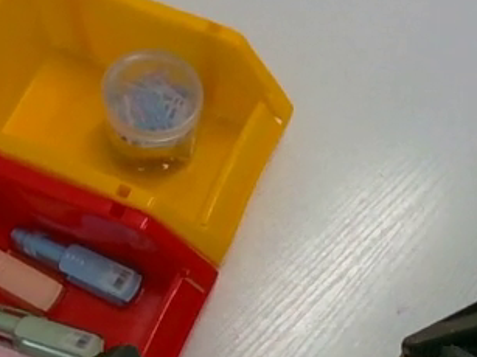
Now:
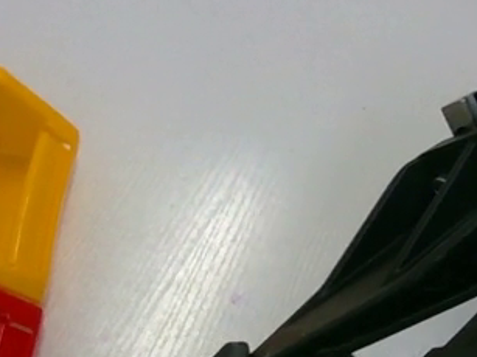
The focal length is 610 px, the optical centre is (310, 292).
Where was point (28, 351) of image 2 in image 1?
[197, 308]
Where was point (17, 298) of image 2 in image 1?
[199, 257]
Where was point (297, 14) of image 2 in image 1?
out of view
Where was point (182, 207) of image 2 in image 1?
[371, 204]
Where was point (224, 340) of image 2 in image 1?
[379, 348]
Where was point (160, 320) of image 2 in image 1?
[322, 311]
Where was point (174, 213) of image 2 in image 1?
[362, 208]
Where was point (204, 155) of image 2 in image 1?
[406, 157]
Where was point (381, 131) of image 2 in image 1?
out of view
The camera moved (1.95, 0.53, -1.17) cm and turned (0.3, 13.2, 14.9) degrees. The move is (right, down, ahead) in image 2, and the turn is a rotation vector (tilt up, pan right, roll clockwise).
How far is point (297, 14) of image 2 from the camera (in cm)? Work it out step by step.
In image 1: out of view, so can't triangulate
Depth ~ 50.3 cm
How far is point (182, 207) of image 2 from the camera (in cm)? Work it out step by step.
In image 1: (371, 204)
Lens distortion: small
With the camera's turn undone = (371, 204) rotated by (-0.3, -13.2, -14.9) degrees = (207, 212)
Disparity in x = 207 - 182 = 25 px
Pixels from centre = 207 - 310 = -103 px
Depth = (focal length * move right - pixels from centre * move ahead) / disparity = (610 * 1.95 - (-103) * (-1.17)) / 25 = (1189.5 - 120.51) / 25 = 1068.99 / 25 = 42.8 cm
